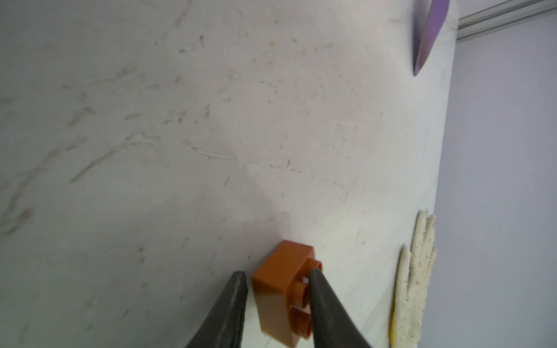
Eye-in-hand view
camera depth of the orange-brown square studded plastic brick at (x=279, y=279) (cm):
9
